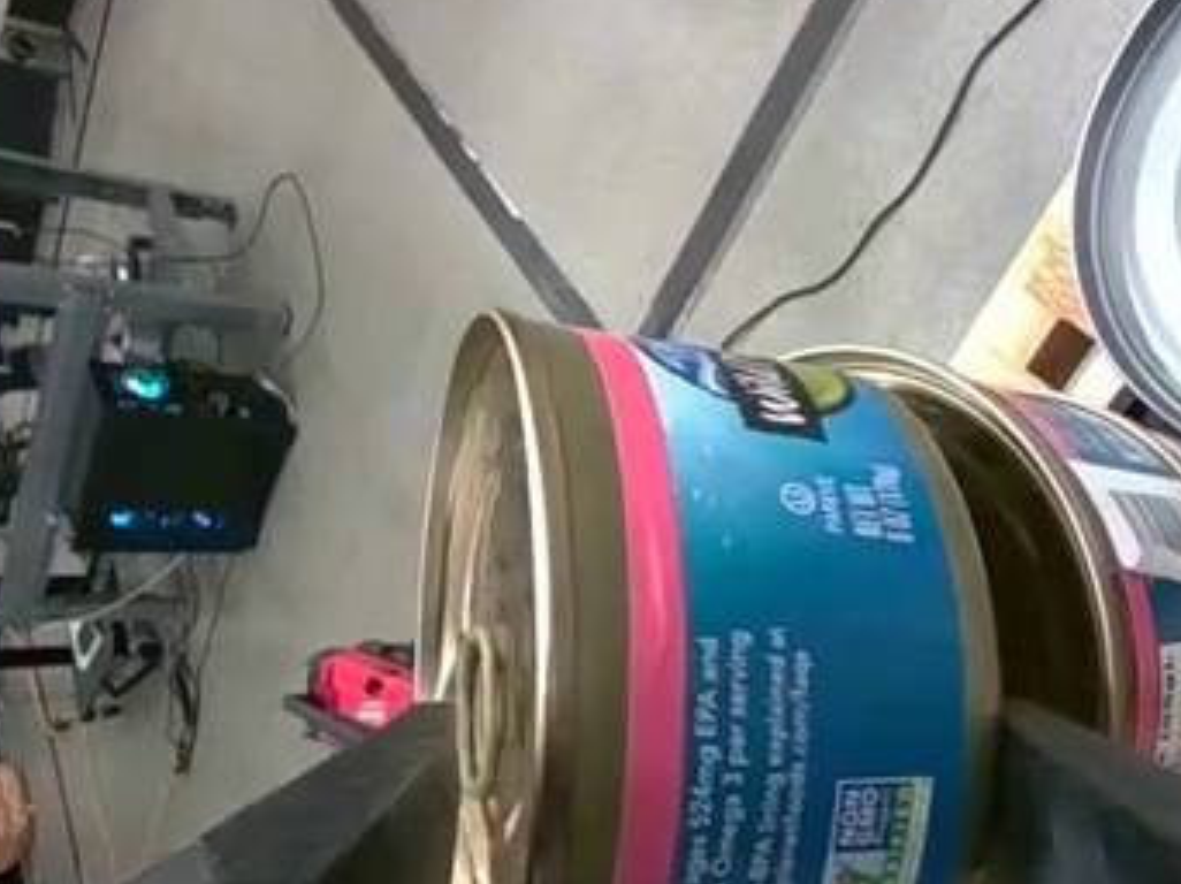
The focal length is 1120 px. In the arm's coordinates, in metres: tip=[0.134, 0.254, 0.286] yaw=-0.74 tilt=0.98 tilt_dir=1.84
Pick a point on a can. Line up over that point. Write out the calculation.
Can: pixel (706, 626)
Going straight down, the gripper lands at: (724, 748)
Gap right in the image: about 0.011 m
Gap up in the image: about 0.012 m
Image right, in the arm's axes = (cos(yaw), sin(yaw)) = (cos(-0.74), sin(-0.74)) = (0.738, -0.674)
Image up, in the arm's axes = (-sin(yaw), cos(yaw)) = (0.674, 0.738)
Move = gap right * image right + gap up * image up = 0.011 * (0.738, -0.674) + 0.012 * (0.674, 0.738) = (0.016, 0.001) m
Target = tip + move = (0.134, 0.254) + (0.016, 0.001) = (0.150, 0.255) m
Length of the move = sqrt(0.016^2 + 0.001^2) = 0.016 m
Already lined up (within 0.02 m)? 0.016 < 0.02, so yes
